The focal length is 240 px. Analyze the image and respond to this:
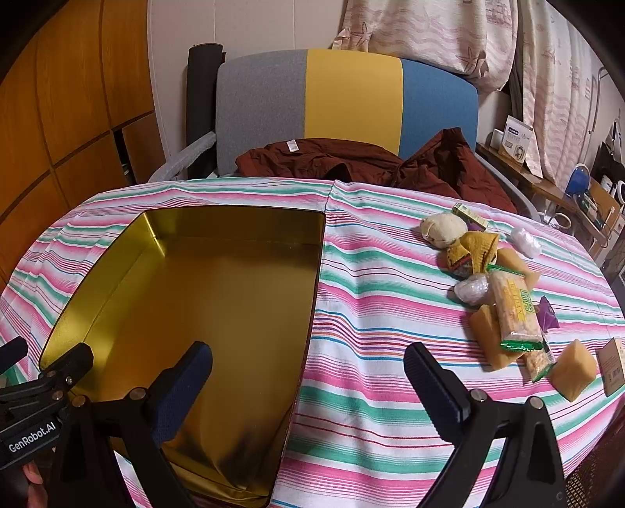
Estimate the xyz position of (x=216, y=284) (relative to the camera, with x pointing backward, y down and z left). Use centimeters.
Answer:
(-26.3, 1.3, 10.4)

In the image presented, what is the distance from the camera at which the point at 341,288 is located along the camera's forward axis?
26.0 centimetres

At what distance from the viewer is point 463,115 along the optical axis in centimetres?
68.3

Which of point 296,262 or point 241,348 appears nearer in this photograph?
point 241,348

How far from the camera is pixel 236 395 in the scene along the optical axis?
180 mm

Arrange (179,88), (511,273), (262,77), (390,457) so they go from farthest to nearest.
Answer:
1. (179,88)
2. (262,77)
3. (511,273)
4. (390,457)

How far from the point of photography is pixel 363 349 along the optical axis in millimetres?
213

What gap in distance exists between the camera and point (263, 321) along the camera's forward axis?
0.757 feet

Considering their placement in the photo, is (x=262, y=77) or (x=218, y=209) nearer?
(x=218, y=209)

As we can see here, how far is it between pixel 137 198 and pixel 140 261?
10.16 inches

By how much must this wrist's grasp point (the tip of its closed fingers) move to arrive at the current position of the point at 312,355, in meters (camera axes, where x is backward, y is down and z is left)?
(-0.071, 0.035, -0.004)

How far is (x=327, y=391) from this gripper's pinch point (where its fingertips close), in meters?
0.079

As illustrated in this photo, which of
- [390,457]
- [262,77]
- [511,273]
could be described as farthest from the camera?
[262,77]

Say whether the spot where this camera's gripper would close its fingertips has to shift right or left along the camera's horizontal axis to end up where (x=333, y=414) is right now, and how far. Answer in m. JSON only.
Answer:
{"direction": "right", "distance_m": 0.020}

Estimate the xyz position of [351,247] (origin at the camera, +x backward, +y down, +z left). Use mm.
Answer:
(-303, -33, -58)

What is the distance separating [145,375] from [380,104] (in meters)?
1.019

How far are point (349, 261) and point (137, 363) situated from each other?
0.274m

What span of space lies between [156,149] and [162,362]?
4.527 ft

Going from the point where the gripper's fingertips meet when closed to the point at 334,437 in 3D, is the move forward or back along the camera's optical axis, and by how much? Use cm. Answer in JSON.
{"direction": "forward", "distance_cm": 2.3}

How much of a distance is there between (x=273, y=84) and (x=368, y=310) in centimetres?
92.6

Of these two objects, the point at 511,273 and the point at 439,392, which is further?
the point at 511,273

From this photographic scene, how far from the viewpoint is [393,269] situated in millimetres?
266

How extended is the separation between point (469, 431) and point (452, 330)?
0.202 m

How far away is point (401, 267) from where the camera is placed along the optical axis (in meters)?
0.275

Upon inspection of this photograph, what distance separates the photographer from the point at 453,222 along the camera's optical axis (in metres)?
0.290

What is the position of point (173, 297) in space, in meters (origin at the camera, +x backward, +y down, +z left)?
(-0.251, 0.028, 0.157)

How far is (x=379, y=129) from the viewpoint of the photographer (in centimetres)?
77.7
